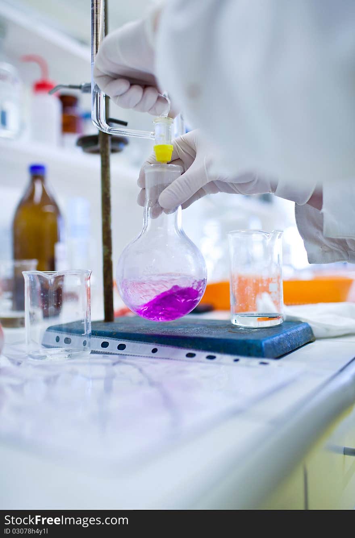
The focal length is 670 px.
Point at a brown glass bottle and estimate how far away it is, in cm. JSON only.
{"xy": [37, 223], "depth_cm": 104.9}
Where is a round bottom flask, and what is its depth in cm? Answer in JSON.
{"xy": [161, 258], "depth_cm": 58.8}
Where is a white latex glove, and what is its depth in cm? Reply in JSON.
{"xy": [200, 176], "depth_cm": 62.6}
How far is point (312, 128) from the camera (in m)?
0.465
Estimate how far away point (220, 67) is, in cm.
45.8
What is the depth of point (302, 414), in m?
0.439
